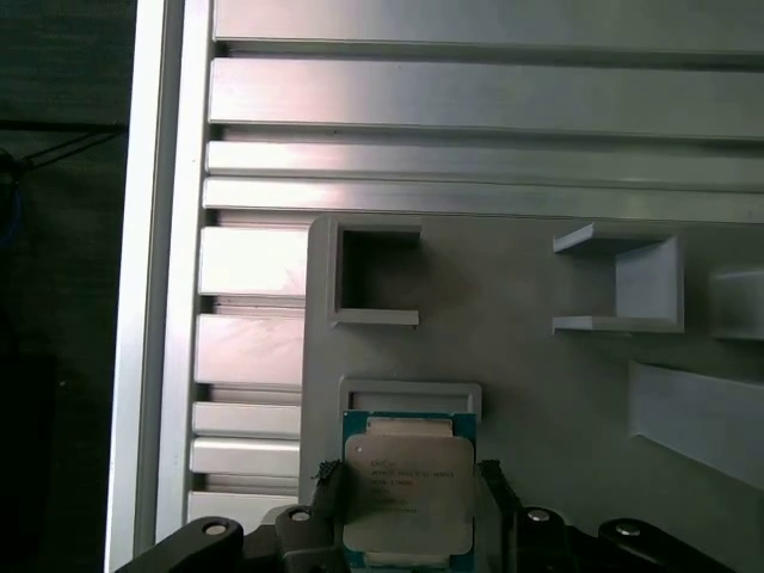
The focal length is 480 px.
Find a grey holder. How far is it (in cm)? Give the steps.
Position in the image: (646, 259)
Edge pixels: (618, 330), (619, 225)
Size in the image = √((619 − 618)² + (330 − 225)²) = 105 px
True size ≈ 3.8 cm
Depth = focal length × true size ÷ size in the image = 480 × 3.8 ÷ 105 = 17.4 cm
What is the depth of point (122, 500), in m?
0.21
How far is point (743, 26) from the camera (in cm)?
21.5
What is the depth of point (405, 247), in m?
0.21
